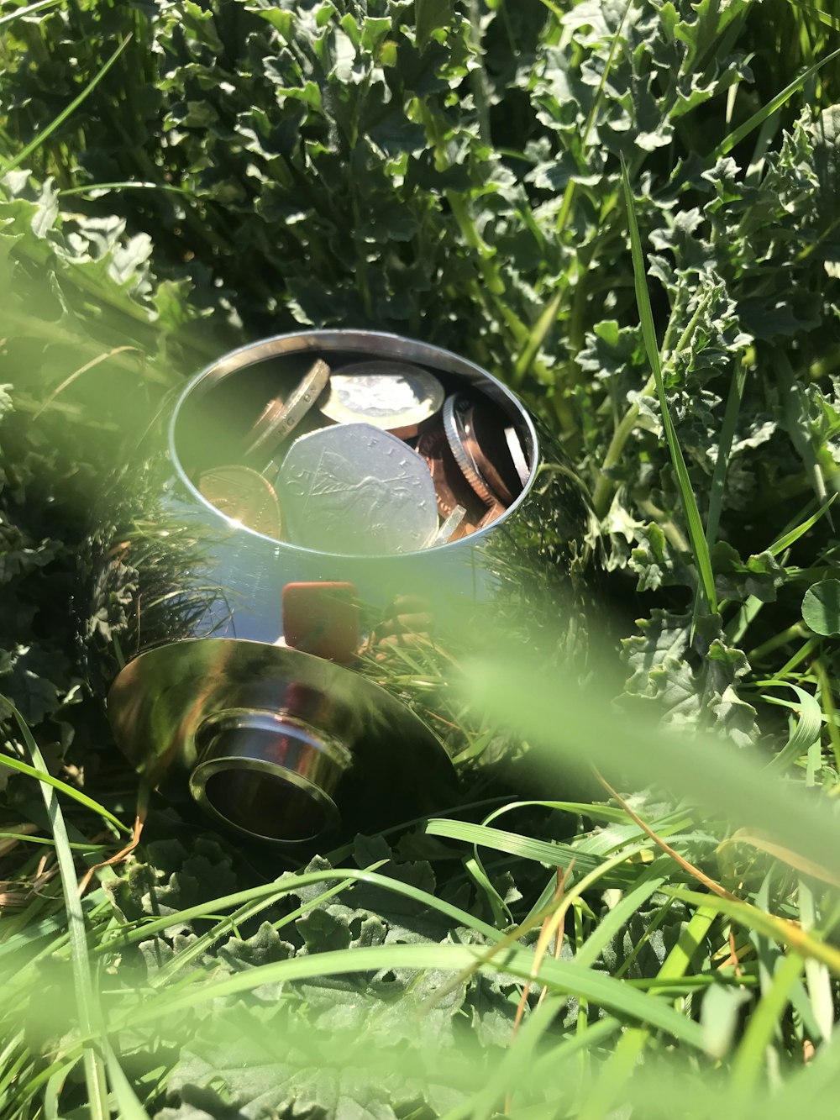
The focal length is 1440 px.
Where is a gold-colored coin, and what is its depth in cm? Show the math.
Pixel: (244, 497)
Opposite edges: (205, 470), (280, 524)
Span in pixels = √((280 - 205)² + (524 - 470)²) = 92 px
Physical span ≈ 1.6 cm
Distance from the camera = focal length × physical span / span in pixels = 1440 × 1.6 / 92 = 25.0 cm
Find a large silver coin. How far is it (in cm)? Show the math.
Pixel: (356, 493)
Opposite edges: (280, 473), (437, 514)
Span in pixels = √((437 - 280)² + (514 - 473)²) = 162 px
Physical span ≈ 2.7 cm
Distance from the camera = focal length × physical span / span in pixels = 1440 × 2.7 / 162 = 24.0 cm
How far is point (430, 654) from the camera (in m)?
0.231
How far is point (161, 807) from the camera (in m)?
0.269
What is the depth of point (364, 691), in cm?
23.2
